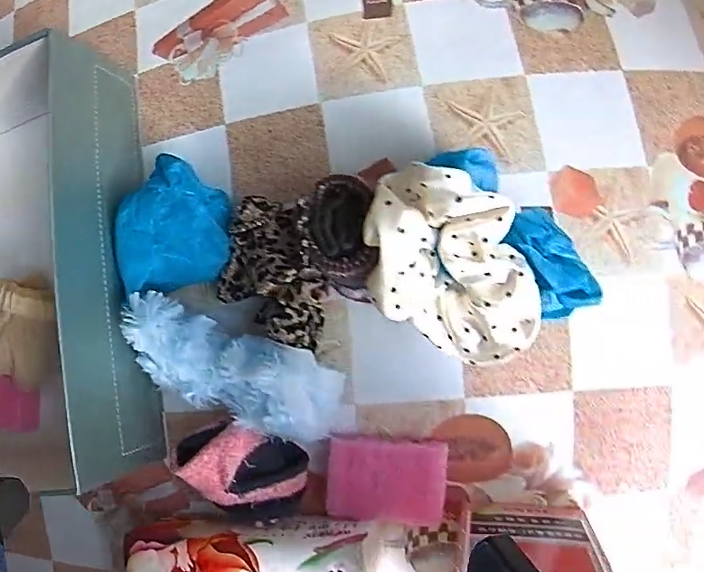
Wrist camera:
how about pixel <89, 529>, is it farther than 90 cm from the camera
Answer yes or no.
No
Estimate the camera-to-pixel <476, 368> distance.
~31.6 cm
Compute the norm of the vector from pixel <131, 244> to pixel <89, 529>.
~23.1 cm
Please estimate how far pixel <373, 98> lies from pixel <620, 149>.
~15.5 cm
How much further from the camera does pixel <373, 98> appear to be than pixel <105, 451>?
~5.3 cm
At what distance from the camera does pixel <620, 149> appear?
~30.5 cm
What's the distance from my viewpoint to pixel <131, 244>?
~31.0 cm
